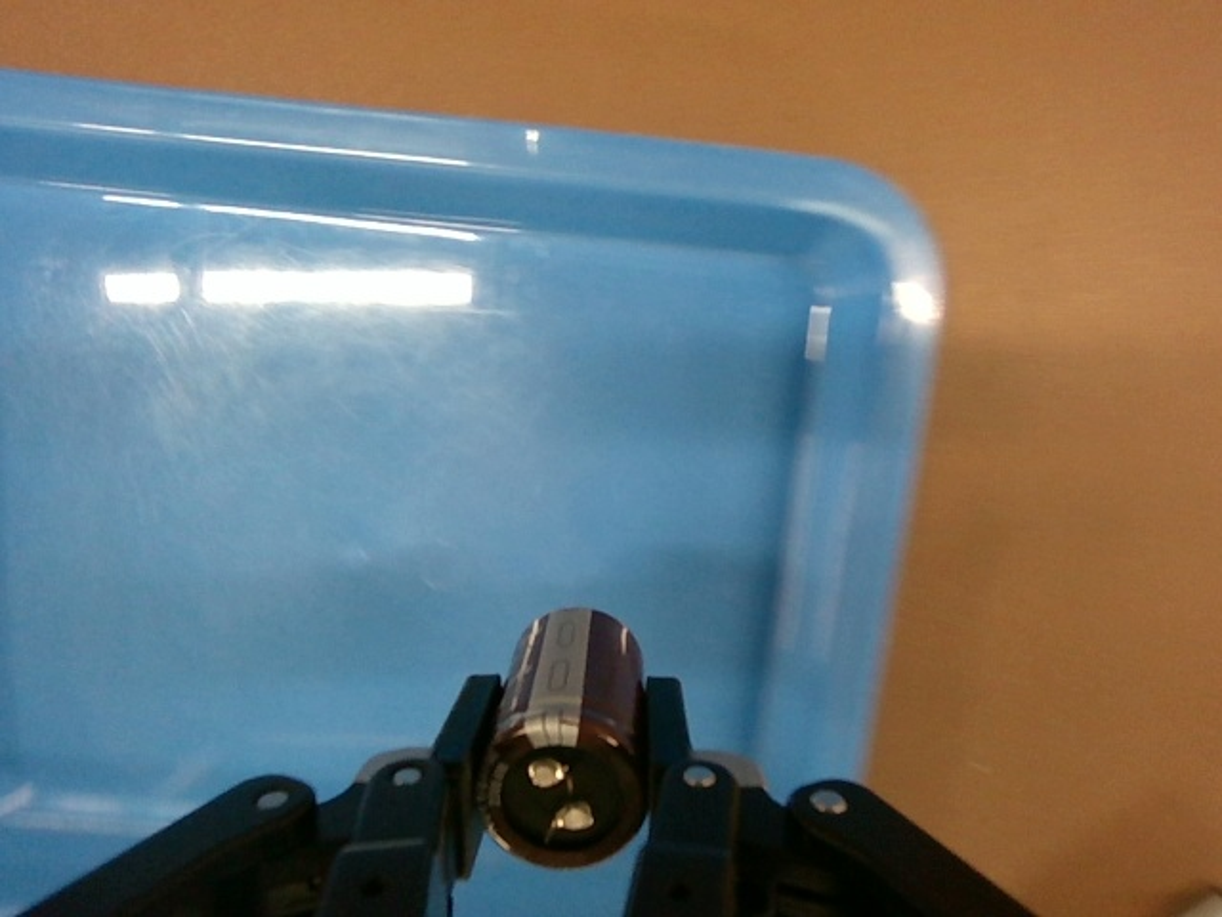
Operator: Longest visible extent of the capacitor near (562, 778)?
A. 2.7 centimetres
B. 4.9 centimetres
Robot: B
Operator: Does the capacitor near (562, 778) have a width larger than 4 centimetres?
A. No
B. Yes
Robot: A
Operator: What's the distance to the capacitor near (562, 778) from the camera position?
A. 12.1 centimetres
B. 6.8 centimetres
C. 3.8 centimetres
Robot: A
